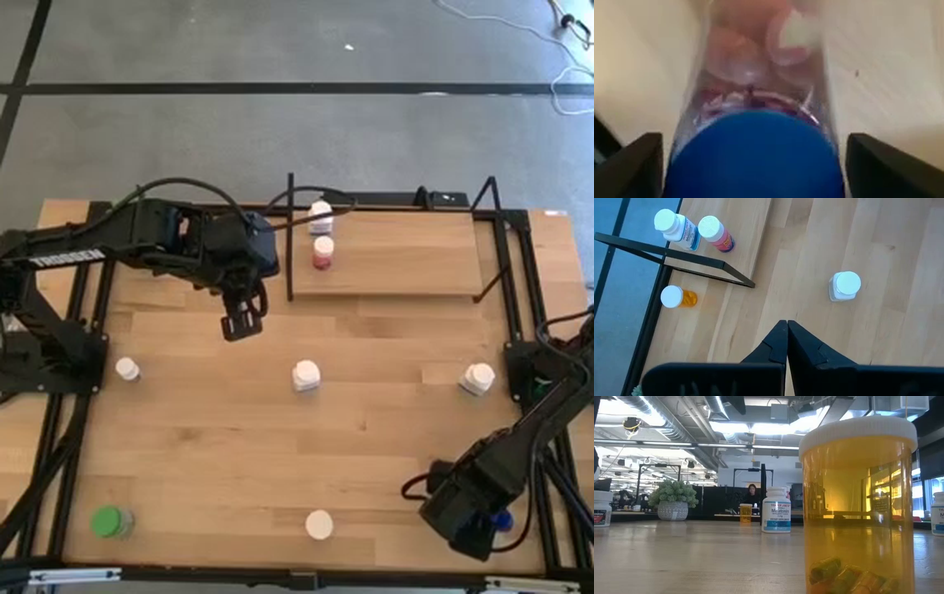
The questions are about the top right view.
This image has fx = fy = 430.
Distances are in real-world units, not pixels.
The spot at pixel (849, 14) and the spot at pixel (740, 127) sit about sixty-five millimetres from each other.
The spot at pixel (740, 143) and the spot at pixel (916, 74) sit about eighty-four millimetres from each other.
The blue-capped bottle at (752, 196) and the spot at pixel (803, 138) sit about fifteen millimetres from each other.
